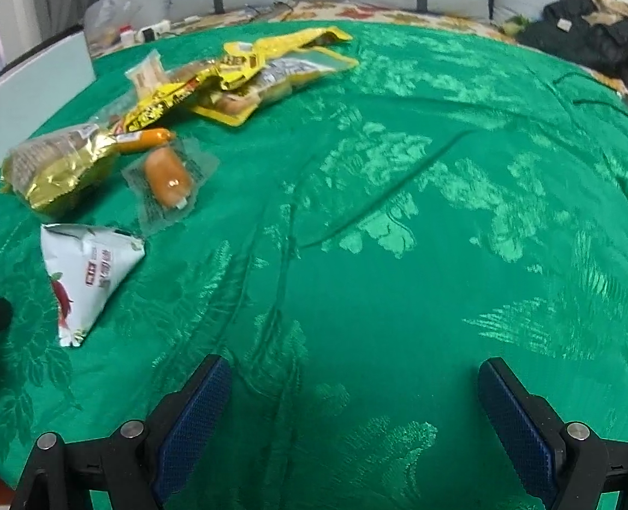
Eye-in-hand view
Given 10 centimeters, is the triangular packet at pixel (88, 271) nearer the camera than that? no
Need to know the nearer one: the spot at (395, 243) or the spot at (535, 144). spot at (395, 243)
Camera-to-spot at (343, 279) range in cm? 14.9
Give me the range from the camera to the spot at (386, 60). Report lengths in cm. 34.6
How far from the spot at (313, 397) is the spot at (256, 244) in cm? 8.1
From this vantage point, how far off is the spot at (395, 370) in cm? 12.0
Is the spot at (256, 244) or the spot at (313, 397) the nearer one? spot at (313, 397)
